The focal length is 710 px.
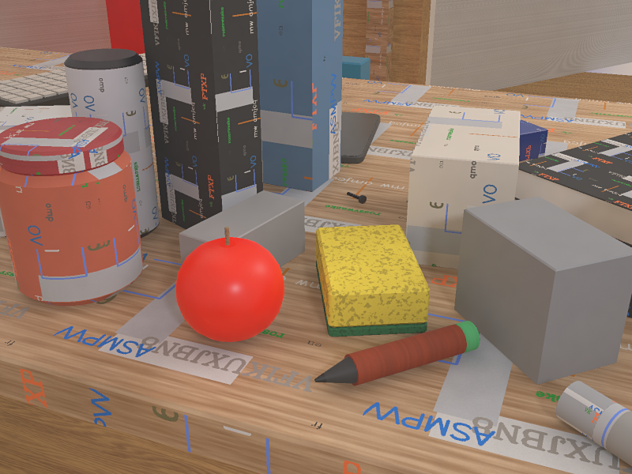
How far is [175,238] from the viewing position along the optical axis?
21.08 inches

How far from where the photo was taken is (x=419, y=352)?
378 millimetres

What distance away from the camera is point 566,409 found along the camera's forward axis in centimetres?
33.5

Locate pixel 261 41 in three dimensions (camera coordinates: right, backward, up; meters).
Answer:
(-0.045, -0.582, 0.161)

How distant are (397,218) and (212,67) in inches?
7.72

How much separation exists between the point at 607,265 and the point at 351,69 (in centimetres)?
144.5

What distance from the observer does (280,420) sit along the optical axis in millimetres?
348

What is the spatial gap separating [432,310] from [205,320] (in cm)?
14.5

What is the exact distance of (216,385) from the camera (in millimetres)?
373

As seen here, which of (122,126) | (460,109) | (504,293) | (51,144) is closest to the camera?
(504,293)

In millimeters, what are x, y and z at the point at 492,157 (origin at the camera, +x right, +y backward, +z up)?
(115, -459, 52)

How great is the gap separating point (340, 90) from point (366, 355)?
0.33m

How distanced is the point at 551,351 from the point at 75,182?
28.0cm

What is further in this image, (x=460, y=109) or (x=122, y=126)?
(x=460, y=109)

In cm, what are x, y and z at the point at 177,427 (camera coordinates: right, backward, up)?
(-7.1, -36.4, -9.8)

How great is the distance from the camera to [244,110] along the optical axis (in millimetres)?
490

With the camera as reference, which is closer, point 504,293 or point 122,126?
point 504,293

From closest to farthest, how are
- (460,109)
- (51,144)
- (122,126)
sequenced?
(51,144) → (122,126) → (460,109)

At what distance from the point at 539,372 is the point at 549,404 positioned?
0.02m

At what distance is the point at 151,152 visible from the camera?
20.59 inches

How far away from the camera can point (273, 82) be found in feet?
1.94

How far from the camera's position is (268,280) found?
0.39 metres
